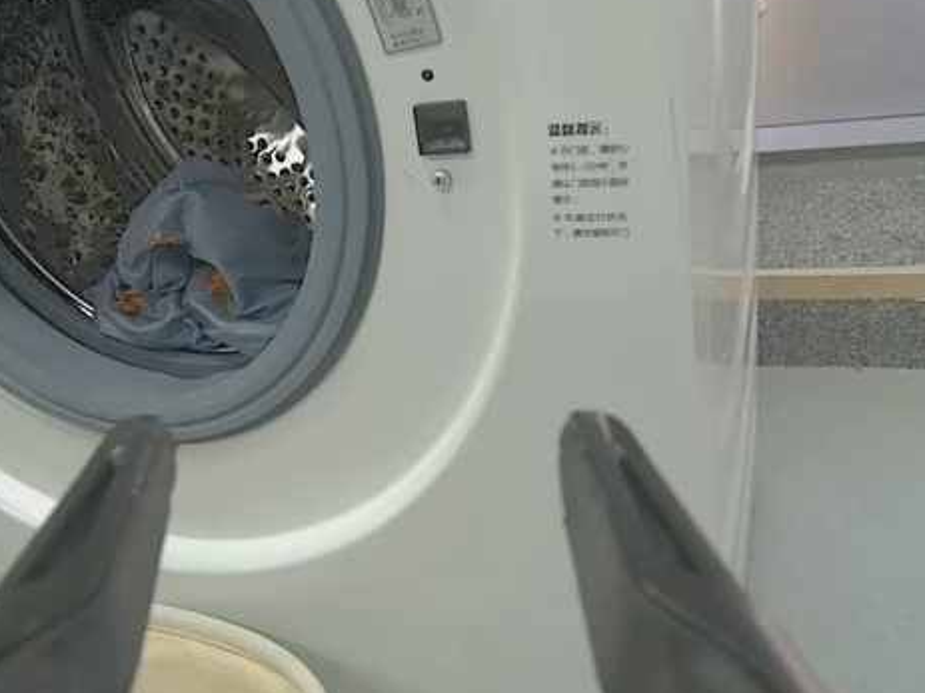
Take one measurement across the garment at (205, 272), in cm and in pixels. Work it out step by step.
Real span ~ 11.3 cm
Opposite edges: (170, 351), (243, 189)
Span in the image = sqrt((243 - 170)**2 + (351 - 189)**2) = 178 px
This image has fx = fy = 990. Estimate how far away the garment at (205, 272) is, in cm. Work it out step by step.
Distance = focal length * real span / span in the image = 990 * 11.3 / 178 = 62.8 cm
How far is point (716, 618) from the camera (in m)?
0.077
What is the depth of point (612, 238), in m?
0.394
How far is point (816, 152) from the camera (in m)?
1.253
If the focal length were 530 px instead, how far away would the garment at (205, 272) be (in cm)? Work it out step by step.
Distance = focal length * real span / span in the image = 530 * 11.3 / 178 = 33.6 cm
